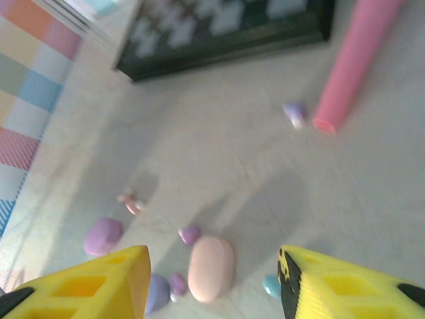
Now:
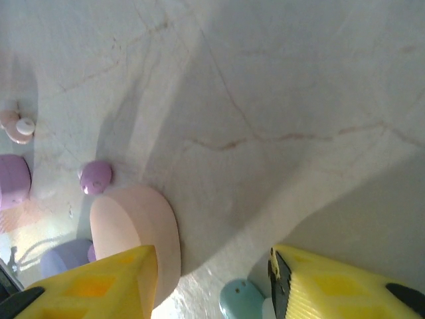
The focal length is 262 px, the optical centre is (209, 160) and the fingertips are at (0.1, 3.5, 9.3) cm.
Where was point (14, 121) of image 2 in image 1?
[134, 201]
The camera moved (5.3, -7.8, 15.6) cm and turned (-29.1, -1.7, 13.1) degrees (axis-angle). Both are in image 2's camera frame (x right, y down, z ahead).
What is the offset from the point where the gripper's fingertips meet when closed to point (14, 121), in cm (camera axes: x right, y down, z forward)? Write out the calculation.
Match in image 1: (134, 201)
Lens distortion: small
Corrected for the turn = (134, 201) rotated by (29.1, 1.7, -13.1) degrees = (136, 81)
Disparity in x = 136 - 14 = 122 px
Pixels from centre = 136 - 209 = -73 px
Depth = (focal length * move right - pixels from centre * move ahead) / disparity = (262 * 5.3 - (-73) * 15.6) / 122 = (1388.6 - (-1138.8)) / 122 = 2527.4 / 122 = 20.7 cm
Right of the camera: about -15.6 cm
Down from the camera: about -3.1 cm
Offset = (right, down, depth) - fingertips = (-15.6, -3.1, 20.7) - (0.1, 3.5, 9.3) = (-15.7, -6.6, 11.4) cm
Is that point where the fingertips would close? no
